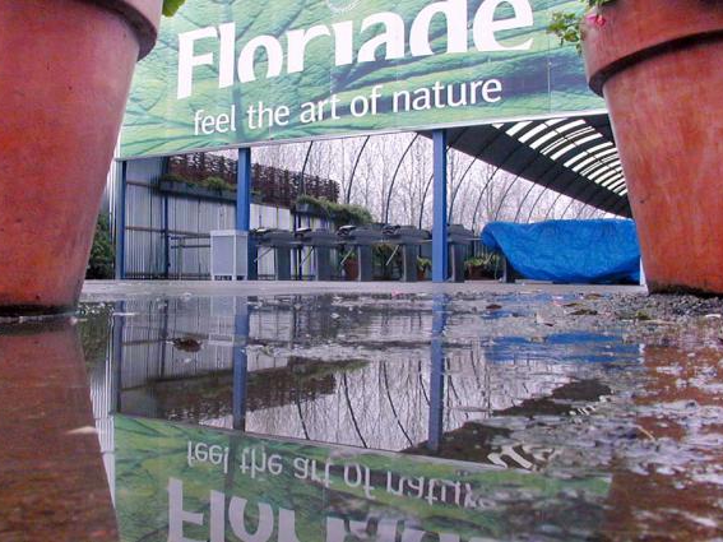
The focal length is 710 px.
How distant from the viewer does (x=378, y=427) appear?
0.78m

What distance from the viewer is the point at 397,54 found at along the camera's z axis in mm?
11348

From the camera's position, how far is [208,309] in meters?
3.07

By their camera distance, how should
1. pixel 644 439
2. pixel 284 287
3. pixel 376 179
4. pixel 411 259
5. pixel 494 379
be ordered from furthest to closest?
pixel 376 179, pixel 411 259, pixel 284 287, pixel 494 379, pixel 644 439

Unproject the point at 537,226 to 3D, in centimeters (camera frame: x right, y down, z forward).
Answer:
(284, -73, 1185)

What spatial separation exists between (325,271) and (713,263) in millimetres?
14242

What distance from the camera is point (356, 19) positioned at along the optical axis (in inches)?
461

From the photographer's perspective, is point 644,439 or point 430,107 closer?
point 644,439

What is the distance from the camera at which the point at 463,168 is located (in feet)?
60.1

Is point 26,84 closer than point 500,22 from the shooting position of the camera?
Yes

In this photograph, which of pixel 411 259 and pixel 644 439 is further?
pixel 411 259

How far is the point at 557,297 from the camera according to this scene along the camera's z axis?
14.7 ft

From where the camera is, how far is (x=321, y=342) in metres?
1.69

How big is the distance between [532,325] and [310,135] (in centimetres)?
1022

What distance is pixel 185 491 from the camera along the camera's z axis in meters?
0.53

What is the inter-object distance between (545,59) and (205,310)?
8589mm

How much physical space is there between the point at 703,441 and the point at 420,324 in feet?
5.19

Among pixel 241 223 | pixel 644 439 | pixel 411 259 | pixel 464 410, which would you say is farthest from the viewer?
pixel 411 259

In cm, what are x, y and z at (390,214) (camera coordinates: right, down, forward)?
(81, -159, 2027)

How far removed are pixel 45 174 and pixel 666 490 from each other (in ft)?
5.00

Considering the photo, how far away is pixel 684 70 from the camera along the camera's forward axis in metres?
2.41

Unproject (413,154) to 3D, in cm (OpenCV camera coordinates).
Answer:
(134, -303, 1872)

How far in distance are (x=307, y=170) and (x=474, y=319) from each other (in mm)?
18640
